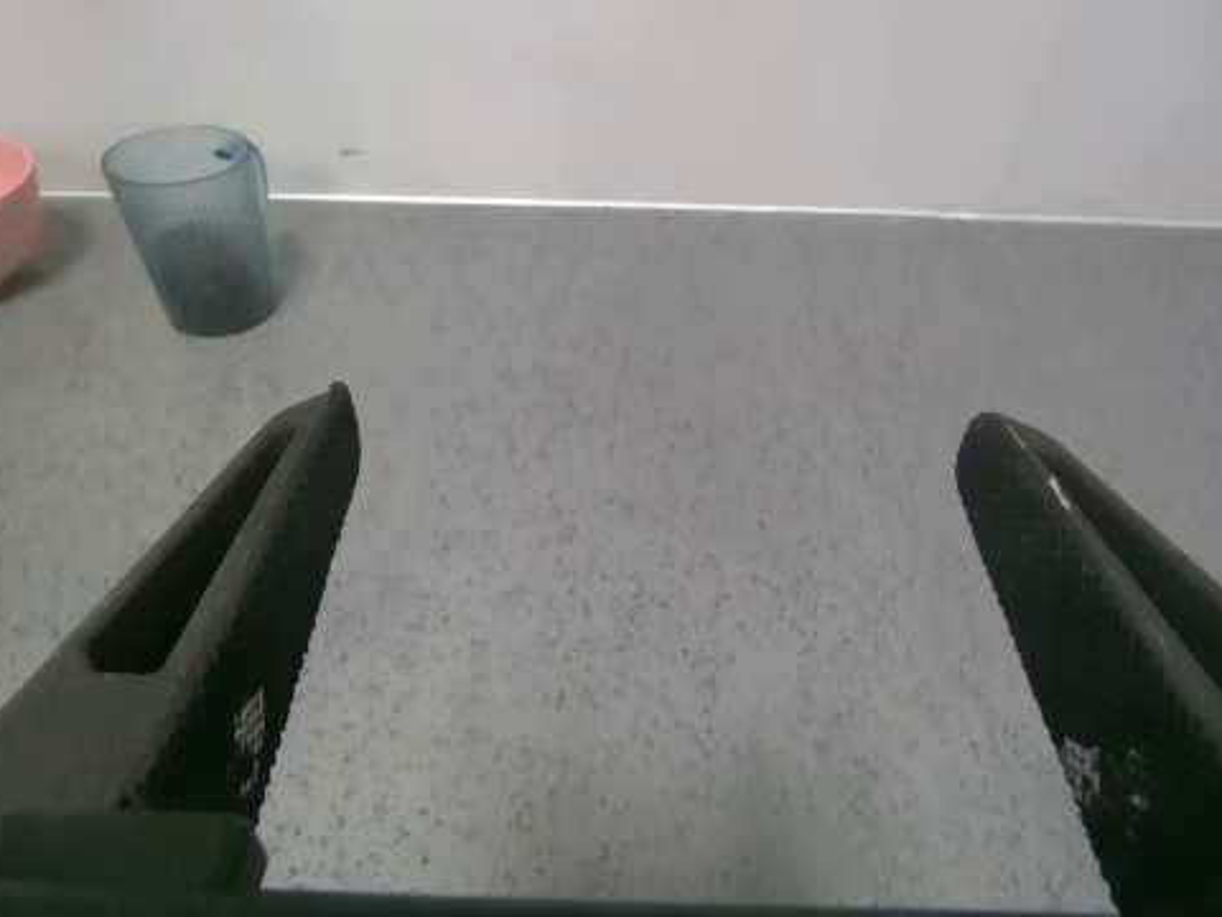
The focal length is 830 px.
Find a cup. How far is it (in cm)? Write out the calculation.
Pixel: (197, 230)
Opposite edges: (169, 127), (242, 328)
Span in pixels = √((242 - 169)² + (328 - 127)²) = 214 px
Physical span ≈ 13.2 cm
Depth = focal length · physical span / span in pixels = 830 · 13.2 / 214 = 51.2 cm
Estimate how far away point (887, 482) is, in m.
0.462
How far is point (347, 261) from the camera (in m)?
0.616
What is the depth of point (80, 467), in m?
0.447
